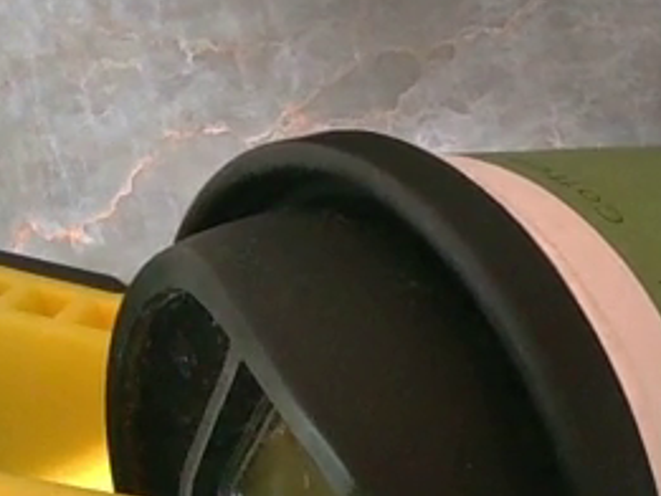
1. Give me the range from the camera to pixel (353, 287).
10.9 cm
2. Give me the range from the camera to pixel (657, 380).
10.5 cm
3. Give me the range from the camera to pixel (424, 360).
10.3 cm
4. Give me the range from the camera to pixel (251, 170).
12.8 cm
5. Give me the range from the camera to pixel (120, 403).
14.3 cm
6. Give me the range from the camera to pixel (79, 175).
41.9 cm
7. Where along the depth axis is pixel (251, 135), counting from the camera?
32.6 cm
